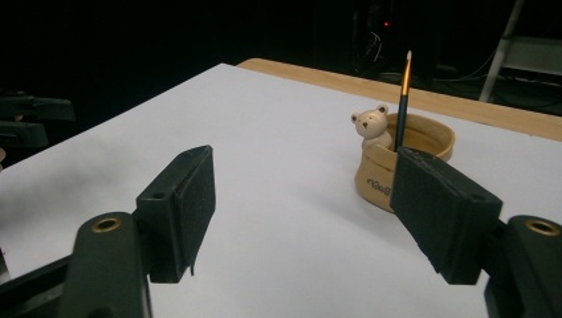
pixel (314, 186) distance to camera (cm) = 33.8
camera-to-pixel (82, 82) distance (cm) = 85.9
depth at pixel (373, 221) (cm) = 28.8
